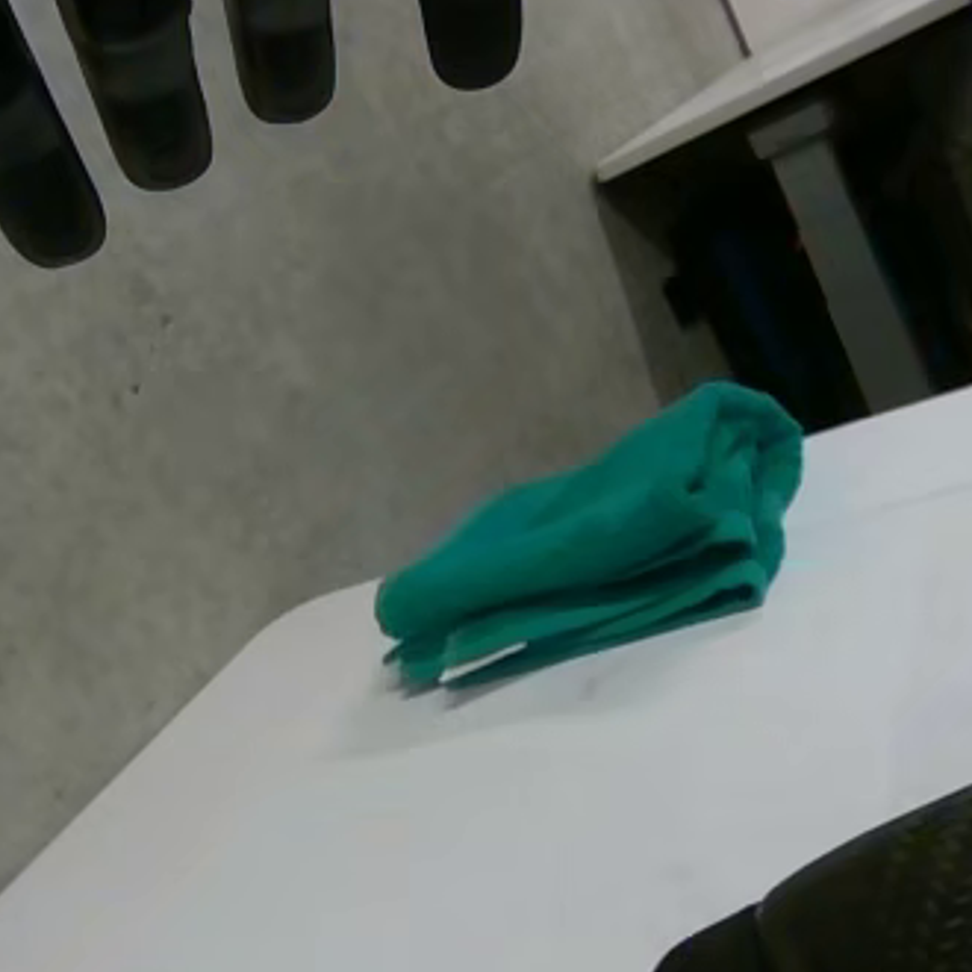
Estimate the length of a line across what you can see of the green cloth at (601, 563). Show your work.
Real size ~ 24.7 cm
Opposite edges: (398, 673), (803, 455)
Size in pixels = sqrt((803 - 398)**2 + (673 - 455)**2) = 460 px
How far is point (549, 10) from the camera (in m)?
1.724
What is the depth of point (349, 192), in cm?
117.7
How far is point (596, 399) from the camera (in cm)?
152.5
